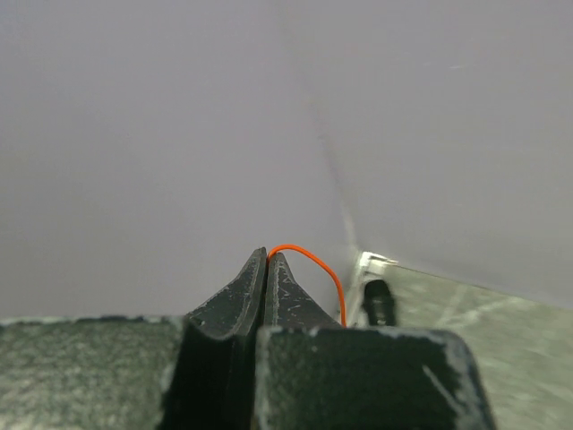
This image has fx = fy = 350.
Prompt: How far do you reckon point column 91, row 139 is from point column 209, row 114? (in cm) Return JSON.
Response: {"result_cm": 8.8}

Prompt: Estimate, in the real 3D scene, the distance from point column 280, row 99 to point column 201, row 230. (in cm) Return JSON.
Response: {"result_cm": 14.4}

Prompt: Estimate, in the real 3D scene, the distance from point column 517, row 356 to point column 477, row 80. (in cm) Return JSON.
Response: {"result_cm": 34.8}

Prompt: Please report the distance between the lens and point column 374, row 107. (in cm) Return JSON.
Response: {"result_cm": 33.2}

Prompt: Quick sanity check: point column 91, row 139 more than 47 cm out from the camera? Return JSON.
Response: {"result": false}

Prompt: Please report the distance between the lens and point column 201, row 230. (in cm) Return JSON.
Response: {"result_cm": 27.3}

